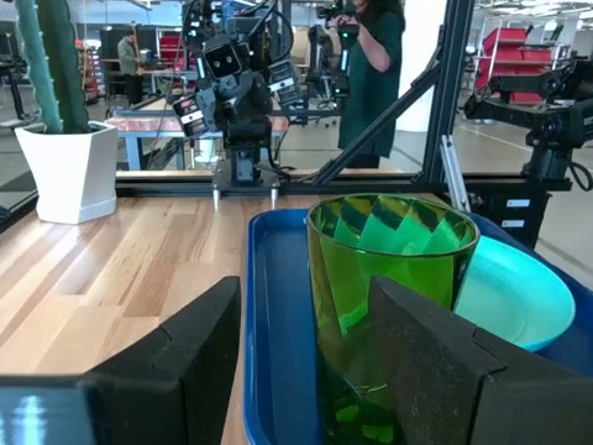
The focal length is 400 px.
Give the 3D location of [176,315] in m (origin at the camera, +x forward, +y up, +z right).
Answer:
(0.078, -0.019, -0.024)

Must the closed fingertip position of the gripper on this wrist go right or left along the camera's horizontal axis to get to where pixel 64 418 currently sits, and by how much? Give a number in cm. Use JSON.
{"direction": "left", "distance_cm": 2.5}

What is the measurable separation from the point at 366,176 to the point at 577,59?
406mm

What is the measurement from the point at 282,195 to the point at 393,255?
60.1 centimetres

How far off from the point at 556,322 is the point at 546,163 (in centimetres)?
52.1

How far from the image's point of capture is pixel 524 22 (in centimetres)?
448.4

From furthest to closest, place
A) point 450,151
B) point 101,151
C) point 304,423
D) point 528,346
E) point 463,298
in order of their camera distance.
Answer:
point 450,151 → point 101,151 → point 463,298 → point 528,346 → point 304,423

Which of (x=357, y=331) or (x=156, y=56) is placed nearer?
(x=357, y=331)

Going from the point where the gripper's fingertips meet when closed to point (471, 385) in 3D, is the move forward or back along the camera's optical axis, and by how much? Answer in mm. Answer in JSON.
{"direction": "back", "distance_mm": 46}

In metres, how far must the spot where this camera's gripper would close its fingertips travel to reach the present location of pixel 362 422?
0.163

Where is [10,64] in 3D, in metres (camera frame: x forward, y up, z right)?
(4.128, 1.710, -3.100)

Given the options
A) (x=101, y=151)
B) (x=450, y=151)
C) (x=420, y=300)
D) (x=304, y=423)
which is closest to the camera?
(x=420, y=300)

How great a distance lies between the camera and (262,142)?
741mm

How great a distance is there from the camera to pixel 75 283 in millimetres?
450

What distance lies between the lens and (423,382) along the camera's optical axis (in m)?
0.079

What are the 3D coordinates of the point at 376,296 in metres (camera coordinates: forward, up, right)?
(0.103, -0.019, 0.020)

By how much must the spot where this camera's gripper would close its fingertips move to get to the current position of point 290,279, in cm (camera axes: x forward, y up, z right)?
(36.0, -4.7, -1.1)

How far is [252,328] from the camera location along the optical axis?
1.149 feet

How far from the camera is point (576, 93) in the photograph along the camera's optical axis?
0.719 metres

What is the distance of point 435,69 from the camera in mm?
717

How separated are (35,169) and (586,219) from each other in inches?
128.72

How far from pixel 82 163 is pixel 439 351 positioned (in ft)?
2.050

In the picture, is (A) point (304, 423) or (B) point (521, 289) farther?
(B) point (521, 289)

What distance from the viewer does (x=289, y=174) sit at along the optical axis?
83.3 centimetres

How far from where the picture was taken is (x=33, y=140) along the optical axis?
1.826 feet

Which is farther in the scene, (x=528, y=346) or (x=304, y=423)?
(x=528, y=346)

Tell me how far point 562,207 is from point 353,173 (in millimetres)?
2867
